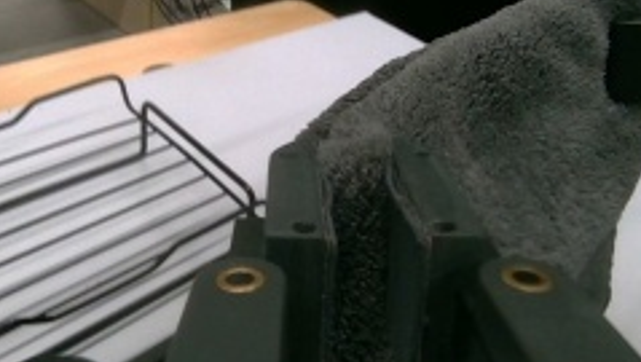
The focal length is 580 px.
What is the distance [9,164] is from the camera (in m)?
0.363

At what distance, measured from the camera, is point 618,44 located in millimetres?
166

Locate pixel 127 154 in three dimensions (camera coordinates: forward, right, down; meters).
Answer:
(0.392, -0.132, -0.018)

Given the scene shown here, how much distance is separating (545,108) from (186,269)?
22.9 centimetres

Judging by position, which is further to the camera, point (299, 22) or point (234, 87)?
point (299, 22)

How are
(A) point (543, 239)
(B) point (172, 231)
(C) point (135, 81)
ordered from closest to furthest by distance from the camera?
(A) point (543, 239)
(B) point (172, 231)
(C) point (135, 81)

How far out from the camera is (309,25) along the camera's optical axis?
655 mm

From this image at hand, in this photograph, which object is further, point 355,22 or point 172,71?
point 355,22

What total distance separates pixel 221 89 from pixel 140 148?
0.363 ft

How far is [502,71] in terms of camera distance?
14.0cm

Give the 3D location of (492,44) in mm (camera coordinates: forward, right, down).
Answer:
(138, 40, -32)

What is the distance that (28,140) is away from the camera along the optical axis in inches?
15.16

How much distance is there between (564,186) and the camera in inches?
5.93

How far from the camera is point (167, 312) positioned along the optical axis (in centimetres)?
30.1

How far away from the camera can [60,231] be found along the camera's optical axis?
32.8 centimetres

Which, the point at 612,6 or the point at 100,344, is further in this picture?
the point at 100,344

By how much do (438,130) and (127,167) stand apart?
0.301 meters

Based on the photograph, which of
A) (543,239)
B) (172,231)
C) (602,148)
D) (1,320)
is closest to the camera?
(543,239)

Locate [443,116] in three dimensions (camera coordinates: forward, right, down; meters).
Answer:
(0.126, 0.026, -0.014)

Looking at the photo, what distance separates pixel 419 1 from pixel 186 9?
79.4 centimetres

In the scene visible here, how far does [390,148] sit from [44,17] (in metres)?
1.969

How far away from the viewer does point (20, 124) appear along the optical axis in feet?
1.303

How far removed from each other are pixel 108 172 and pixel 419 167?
320mm
